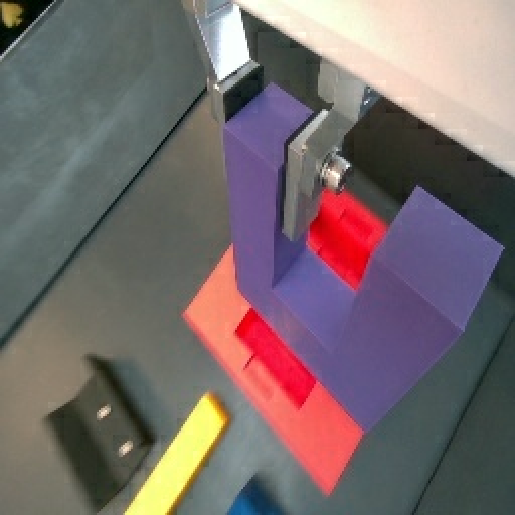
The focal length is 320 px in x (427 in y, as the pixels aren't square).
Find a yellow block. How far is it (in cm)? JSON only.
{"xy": [182, 461], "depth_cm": 37.4}
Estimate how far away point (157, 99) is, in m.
0.535
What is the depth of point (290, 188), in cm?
12.0
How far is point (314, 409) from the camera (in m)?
0.353
